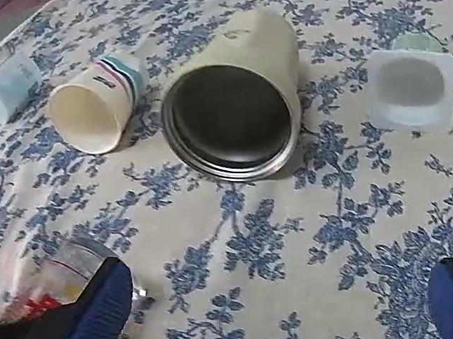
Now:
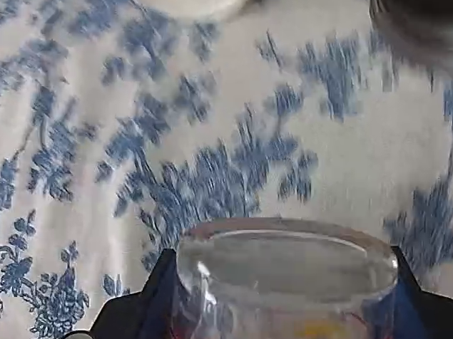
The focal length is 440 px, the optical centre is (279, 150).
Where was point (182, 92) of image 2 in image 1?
[75, 193]
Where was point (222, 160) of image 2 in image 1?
[86, 230]
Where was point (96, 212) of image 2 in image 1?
[11, 256]
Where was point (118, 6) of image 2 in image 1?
[54, 142]
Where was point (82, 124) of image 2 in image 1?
[16, 208]
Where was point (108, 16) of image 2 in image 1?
[46, 148]
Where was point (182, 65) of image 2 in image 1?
[79, 178]
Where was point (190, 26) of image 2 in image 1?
[90, 157]
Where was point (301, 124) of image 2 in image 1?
[135, 211]
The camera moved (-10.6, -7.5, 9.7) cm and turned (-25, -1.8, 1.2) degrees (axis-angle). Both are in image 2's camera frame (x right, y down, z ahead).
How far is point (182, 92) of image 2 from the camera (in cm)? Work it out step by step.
In image 1: (75, 193)
Lens distortion: too large to triangulate
Depth by eye ≈ 22.2 cm
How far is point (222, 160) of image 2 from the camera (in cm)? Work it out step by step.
In image 1: (86, 230)
Lens distortion: too large to triangulate
Depth by eye ≈ 20.2 cm
